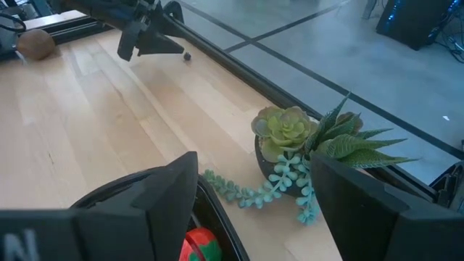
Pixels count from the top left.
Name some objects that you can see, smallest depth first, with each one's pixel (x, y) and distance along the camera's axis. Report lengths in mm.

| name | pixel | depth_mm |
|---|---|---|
| red and green toy | [199, 243] | 202 |
| black tray | [208, 212] | 231 |
| potted succulent plant | [286, 140] | 239 |
| brown wooden ball | [35, 44] | 470 |

